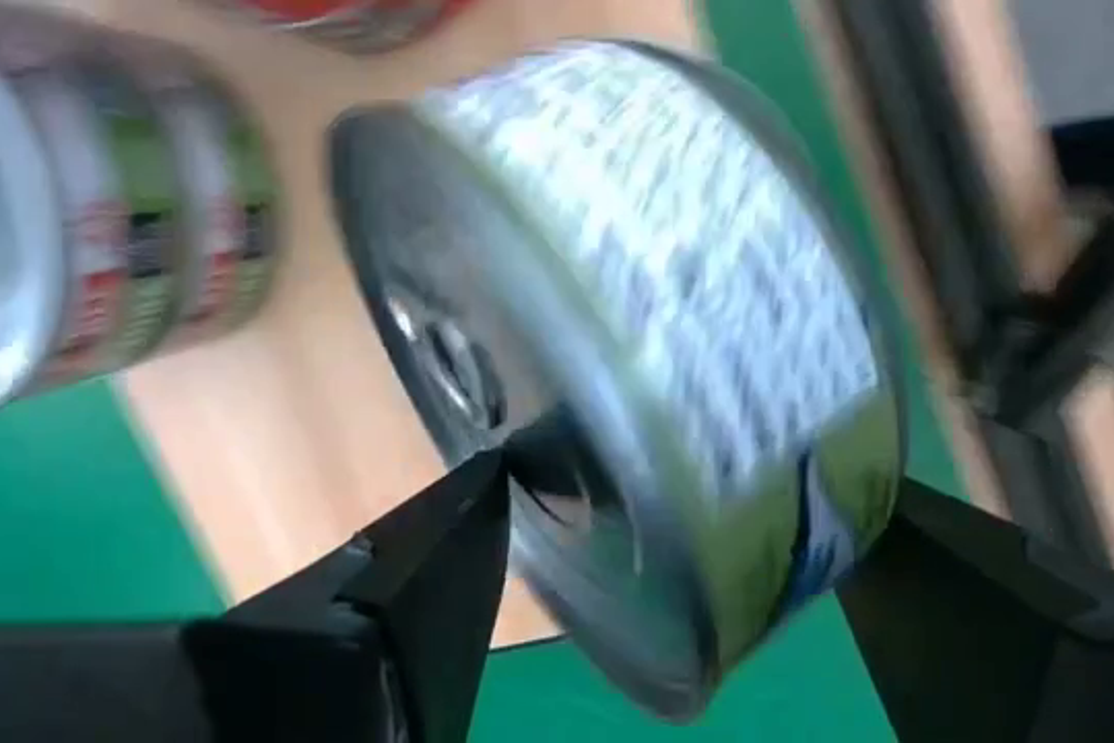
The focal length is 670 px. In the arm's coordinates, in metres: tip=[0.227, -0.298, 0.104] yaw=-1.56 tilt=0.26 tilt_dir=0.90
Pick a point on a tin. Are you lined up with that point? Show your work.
Tin: at (632, 351)
Spot straight below the gripper: (652, 483)
Error right in the picture ≈ 0.002 m
Error up in the picture ≈ 0.029 m
Picture right, in the arm's axes = (cos(yaw), sin(yaw)) = (cos(-1.56), sin(-1.56)) = (0.011, -1.000)
Picture up, in the arm's axes = (-sin(yaw), cos(yaw)) = (1.000, 0.011)
Move = error right × picture right + error up × picture up = 0.002 × (0.011, -1.000) + 0.029 × (1.000, 0.011) = (0.029, -0.002) m
New position = tip + move = (0.227, -0.298) + (0.029, -0.002) = (0.256, -0.300) m
Length of the move = √(0.029² + (-0.002)²) = 0.029 m
Lined up (within 0.02 m)? 0.029 ≥ 0.02, so no
